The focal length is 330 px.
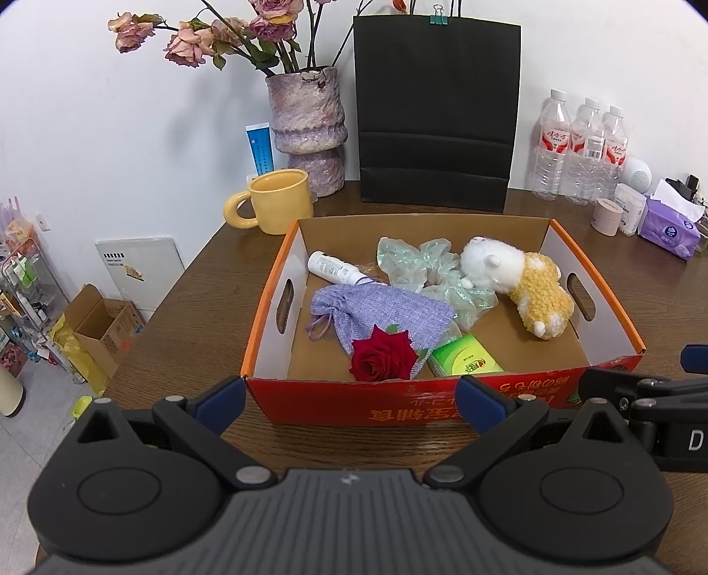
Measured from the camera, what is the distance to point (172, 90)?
573 millimetres

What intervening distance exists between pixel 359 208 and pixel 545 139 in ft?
1.248

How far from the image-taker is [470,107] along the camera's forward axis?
0.420 metres

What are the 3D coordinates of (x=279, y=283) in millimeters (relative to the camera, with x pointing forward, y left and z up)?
(315, 69, 13)

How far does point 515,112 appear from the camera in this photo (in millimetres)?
403

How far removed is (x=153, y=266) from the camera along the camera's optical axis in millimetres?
957

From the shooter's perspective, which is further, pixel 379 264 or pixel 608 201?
pixel 608 201

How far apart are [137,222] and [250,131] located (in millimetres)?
570

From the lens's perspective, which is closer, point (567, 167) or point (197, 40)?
point (197, 40)

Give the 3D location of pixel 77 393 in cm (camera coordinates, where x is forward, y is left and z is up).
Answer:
(109.0, 126.8, -44.3)

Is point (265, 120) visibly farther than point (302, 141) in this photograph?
Yes

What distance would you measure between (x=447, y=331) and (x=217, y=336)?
0.248 meters

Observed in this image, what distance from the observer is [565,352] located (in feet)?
0.961

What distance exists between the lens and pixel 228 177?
0.716 metres

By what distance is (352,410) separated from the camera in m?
0.239

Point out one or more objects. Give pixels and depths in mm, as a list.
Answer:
- white tube (334, 268): 380 mm
- cardboard box (443, 400): 223 mm
- lilac drawstring pouch (381, 312): 302 mm
- red rose (383, 361): 252 mm
- green tissue pack (465, 361): 275 mm

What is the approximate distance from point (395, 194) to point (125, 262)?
0.974 meters

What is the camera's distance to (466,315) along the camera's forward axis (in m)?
0.315
